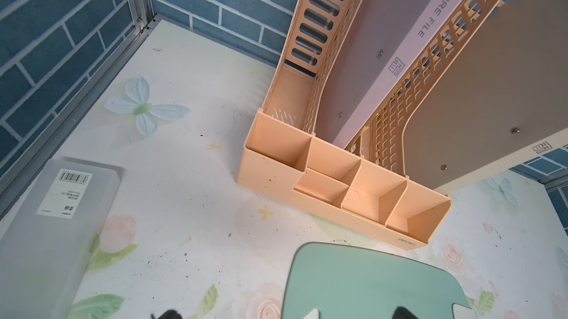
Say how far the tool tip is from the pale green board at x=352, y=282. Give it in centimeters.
27.7 centimetres
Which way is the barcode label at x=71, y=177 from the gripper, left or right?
left
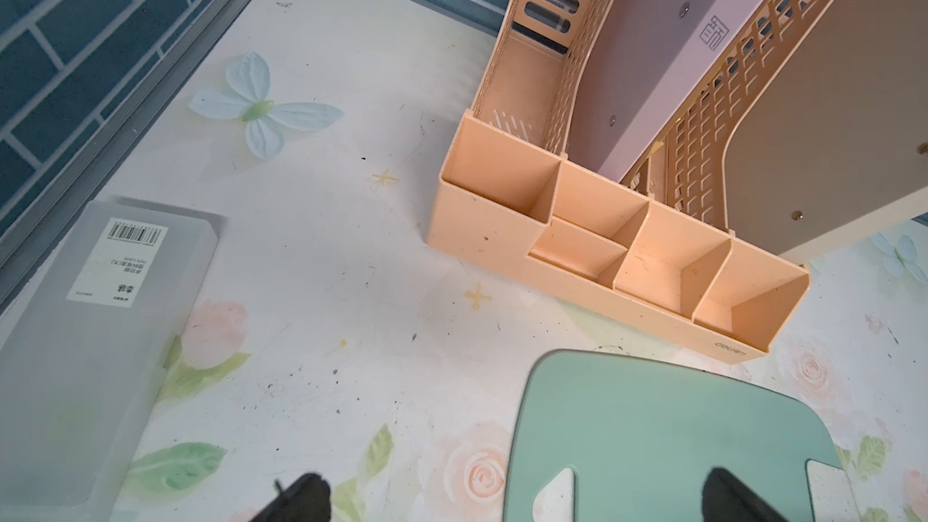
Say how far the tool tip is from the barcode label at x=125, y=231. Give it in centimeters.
31.5 centimetres
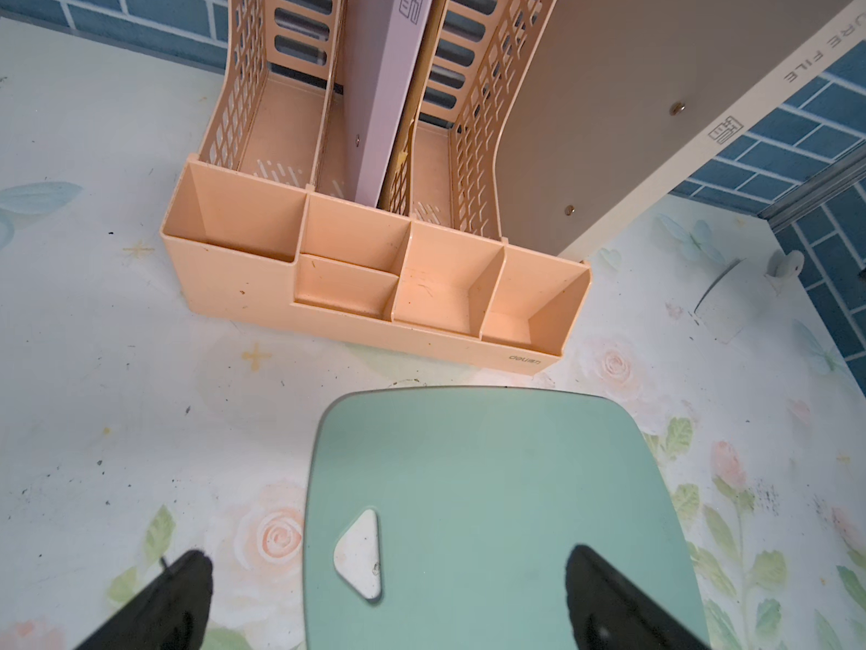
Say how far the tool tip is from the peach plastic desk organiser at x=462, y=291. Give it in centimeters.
27.7 centimetres
